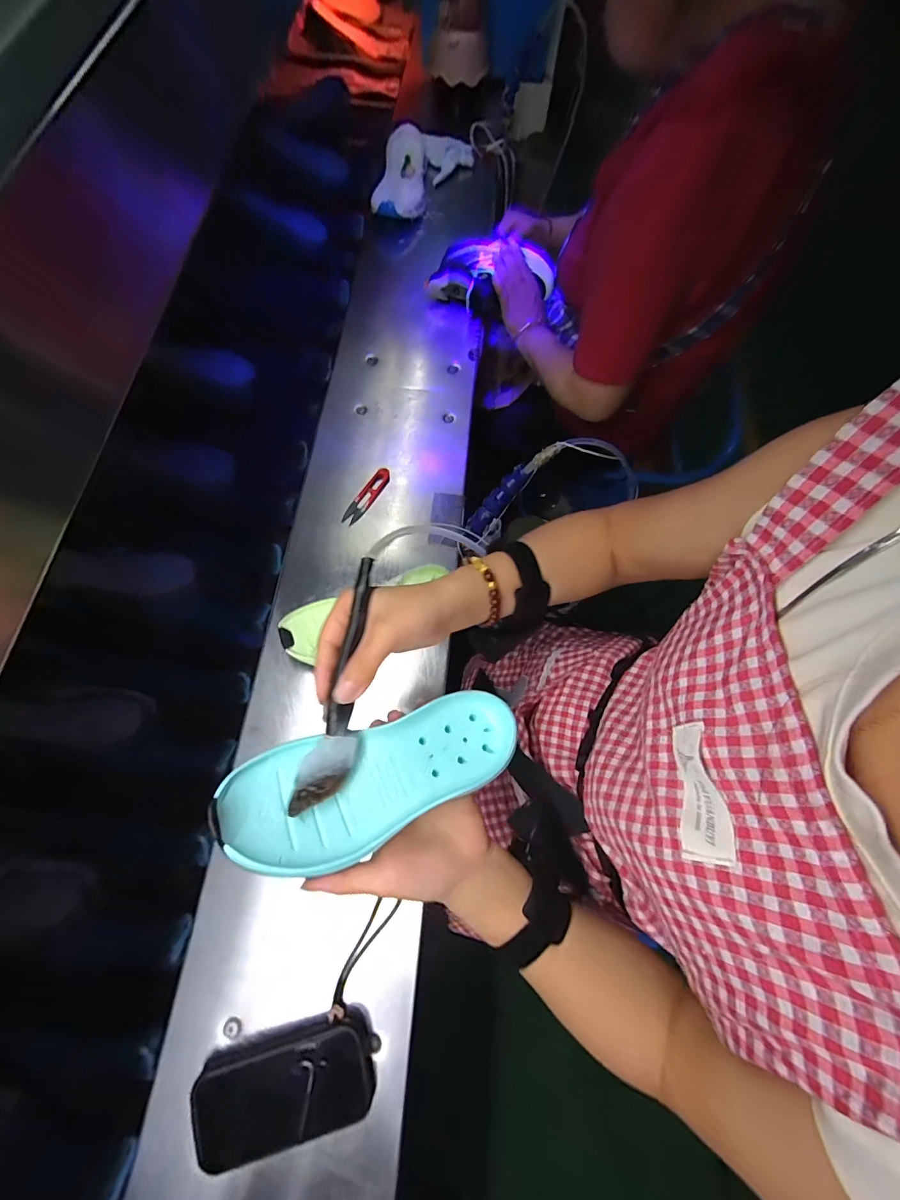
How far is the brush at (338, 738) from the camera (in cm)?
28.7
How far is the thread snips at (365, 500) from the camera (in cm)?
62.5
